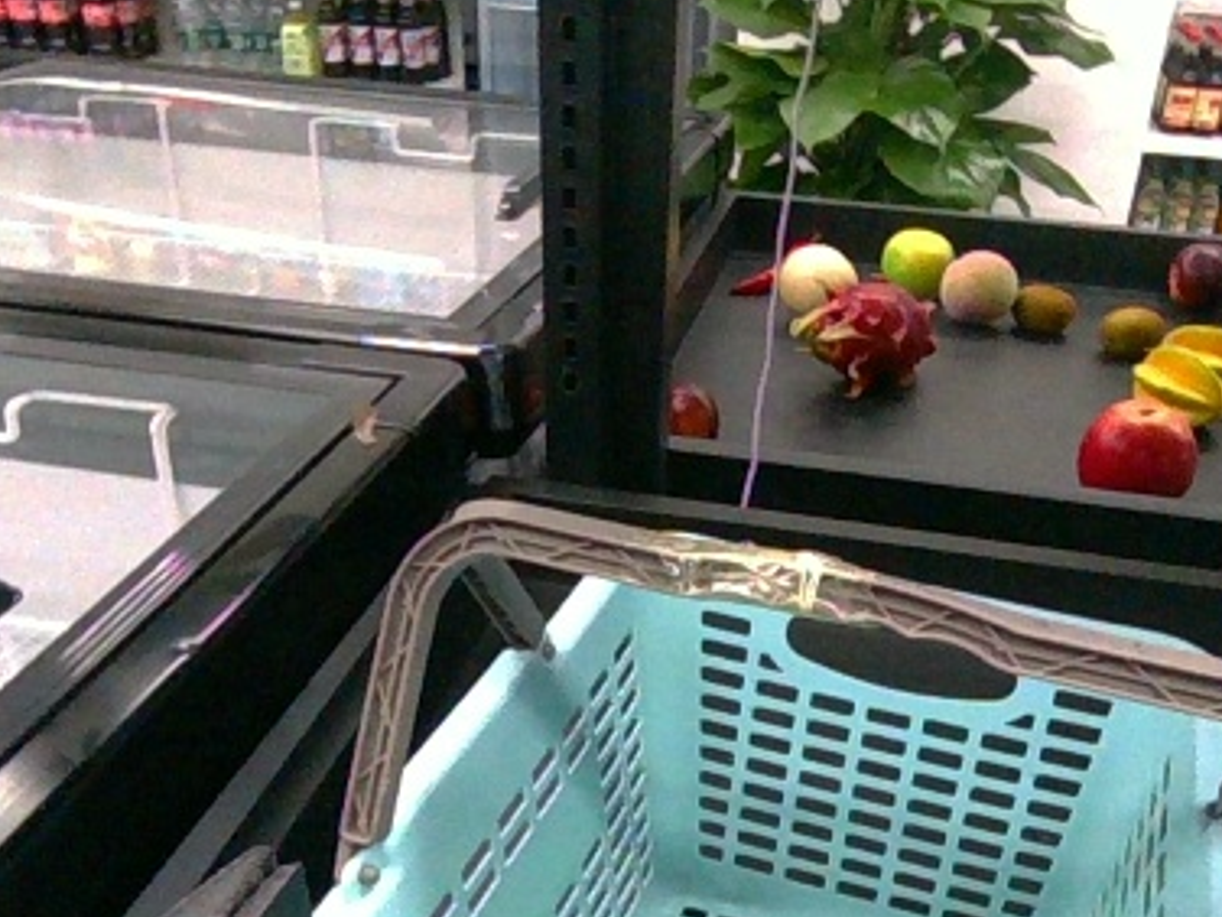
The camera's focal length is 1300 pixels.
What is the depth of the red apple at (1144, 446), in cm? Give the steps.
Actual size ≈ 9.4 cm
Opposite edges: (1085, 441), (1198, 452)
Apparent size = √((1198 − 1085)² + (452 − 441)²) = 114 px
Distance = focal length × actual size ÷ apparent size = 1300 × 9.4 ÷ 114 = 107.2 cm
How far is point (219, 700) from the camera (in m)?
0.634
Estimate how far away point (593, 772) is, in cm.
61.3
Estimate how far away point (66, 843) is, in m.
0.527
